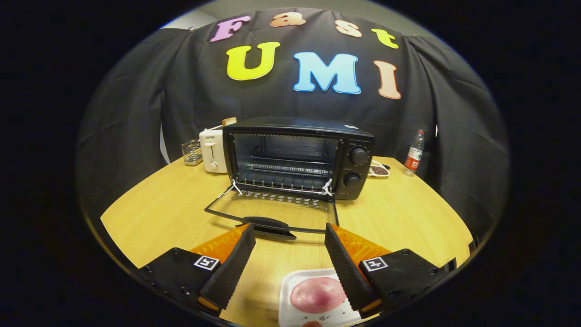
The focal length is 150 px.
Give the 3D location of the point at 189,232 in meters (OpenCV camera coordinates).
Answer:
(-0.219, 0.151, 0.228)

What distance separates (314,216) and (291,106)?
61.6 cm

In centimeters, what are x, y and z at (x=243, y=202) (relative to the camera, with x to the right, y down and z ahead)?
(-11.9, 8.9, 32.5)

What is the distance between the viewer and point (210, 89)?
2.061 feet

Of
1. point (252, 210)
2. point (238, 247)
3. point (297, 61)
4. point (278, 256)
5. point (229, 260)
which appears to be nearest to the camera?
point (229, 260)

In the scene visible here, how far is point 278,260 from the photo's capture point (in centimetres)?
19.8

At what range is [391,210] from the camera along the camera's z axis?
289 millimetres

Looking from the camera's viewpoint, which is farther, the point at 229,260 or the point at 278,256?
the point at 278,256

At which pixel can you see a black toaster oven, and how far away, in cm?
(297, 156), 47.9 cm

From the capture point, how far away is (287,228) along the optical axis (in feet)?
0.74

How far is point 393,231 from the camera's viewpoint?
23.1 centimetres

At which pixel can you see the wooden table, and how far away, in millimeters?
(172, 214), 263 millimeters

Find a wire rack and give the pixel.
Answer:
[283,175]

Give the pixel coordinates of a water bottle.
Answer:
[414, 153]

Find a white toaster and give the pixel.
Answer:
(214,150)

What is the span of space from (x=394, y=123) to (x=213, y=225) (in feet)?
3.14

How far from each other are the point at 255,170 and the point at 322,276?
32.9 cm

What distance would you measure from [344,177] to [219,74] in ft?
2.89

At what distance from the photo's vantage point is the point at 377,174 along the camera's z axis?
43.8cm

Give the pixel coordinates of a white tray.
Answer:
(290, 299)

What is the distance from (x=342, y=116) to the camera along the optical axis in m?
0.69

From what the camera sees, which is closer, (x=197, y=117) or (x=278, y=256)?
(x=278, y=256)

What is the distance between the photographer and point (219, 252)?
0.08 m
